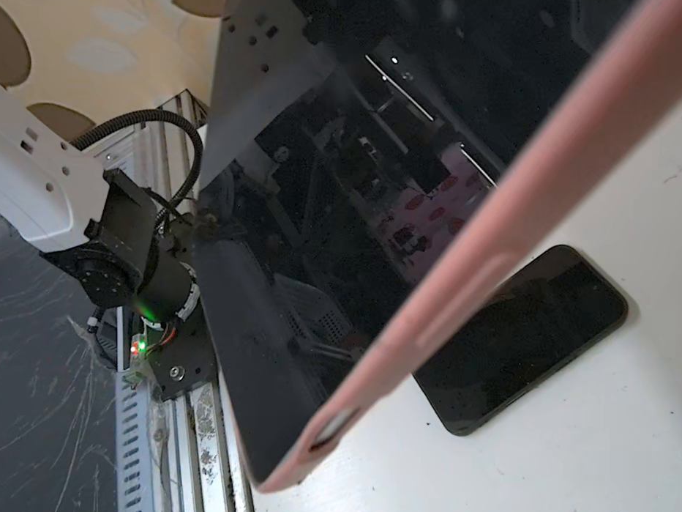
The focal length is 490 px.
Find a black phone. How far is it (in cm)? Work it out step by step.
Location: (555, 308)
Endpoints: (429, 400), (600, 275)
Apparent span = √((600 − 429)² + (400 − 275)²) = 212 px
Real span ≈ 14.9 cm
Distance = focal length × real span / apparent span = 490 × 14.9 / 212 = 34.4 cm
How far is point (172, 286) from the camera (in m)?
0.473
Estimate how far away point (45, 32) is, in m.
0.572
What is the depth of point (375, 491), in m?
0.363
